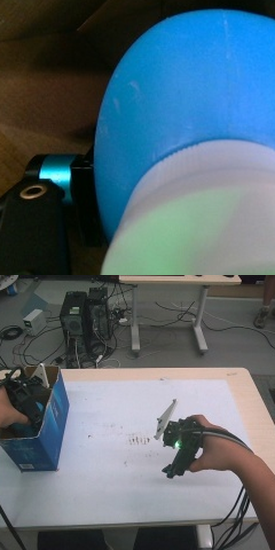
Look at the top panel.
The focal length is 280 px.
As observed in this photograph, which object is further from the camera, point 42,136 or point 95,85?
point 95,85

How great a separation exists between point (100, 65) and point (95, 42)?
0.022 m

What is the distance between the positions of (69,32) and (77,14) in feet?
0.068

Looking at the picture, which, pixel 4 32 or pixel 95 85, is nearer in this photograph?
pixel 4 32

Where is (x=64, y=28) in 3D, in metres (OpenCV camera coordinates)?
(-0.044, -0.066, 0.173)

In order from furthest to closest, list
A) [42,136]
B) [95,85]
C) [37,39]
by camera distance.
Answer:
[95,85] → [37,39] → [42,136]

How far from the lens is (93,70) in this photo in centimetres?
18.3

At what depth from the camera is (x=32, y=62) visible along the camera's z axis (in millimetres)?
128

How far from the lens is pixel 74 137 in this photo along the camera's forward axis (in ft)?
0.394

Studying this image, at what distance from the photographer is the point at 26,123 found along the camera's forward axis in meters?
0.102

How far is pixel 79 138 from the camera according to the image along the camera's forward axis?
0.404 ft

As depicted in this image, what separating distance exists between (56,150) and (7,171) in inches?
0.99

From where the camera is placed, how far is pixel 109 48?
0.210m

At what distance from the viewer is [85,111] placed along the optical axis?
0.142 meters

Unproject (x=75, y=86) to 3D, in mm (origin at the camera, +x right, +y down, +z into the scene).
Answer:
(-32, -27, 149)

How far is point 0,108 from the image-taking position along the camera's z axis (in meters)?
0.096

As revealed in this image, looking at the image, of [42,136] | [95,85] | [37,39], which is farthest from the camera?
[95,85]

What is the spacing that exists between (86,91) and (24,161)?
0.246 feet

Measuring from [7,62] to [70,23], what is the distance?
0.248 ft

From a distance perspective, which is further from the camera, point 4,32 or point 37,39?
point 37,39

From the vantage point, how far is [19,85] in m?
0.112

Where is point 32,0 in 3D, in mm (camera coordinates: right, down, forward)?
(-38, -50, 105)
